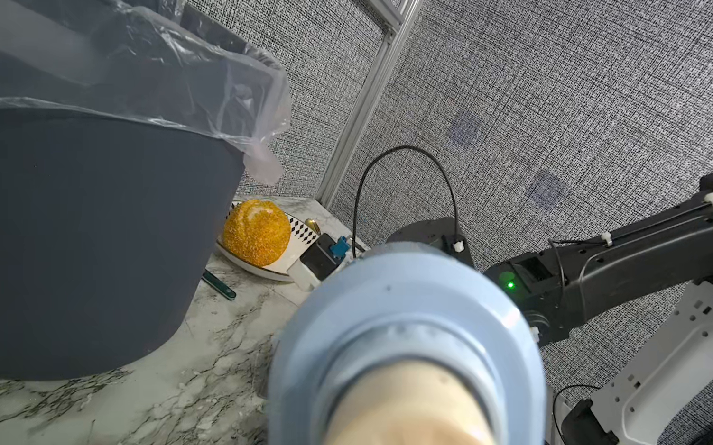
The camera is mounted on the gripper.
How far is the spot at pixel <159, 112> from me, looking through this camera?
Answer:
about 22.4 cm
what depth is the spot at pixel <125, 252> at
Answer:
about 26.5 cm
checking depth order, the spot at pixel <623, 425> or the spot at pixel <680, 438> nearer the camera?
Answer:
the spot at pixel <623, 425>
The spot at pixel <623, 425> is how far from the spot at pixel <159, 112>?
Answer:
about 51.6 cm
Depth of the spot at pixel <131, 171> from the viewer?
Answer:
about 23.6 cm
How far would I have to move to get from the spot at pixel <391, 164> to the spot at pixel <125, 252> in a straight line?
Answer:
about 65.5 cm
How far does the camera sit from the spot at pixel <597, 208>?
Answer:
about 58.2 cm
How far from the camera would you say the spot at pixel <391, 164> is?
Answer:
about 83.9 cm
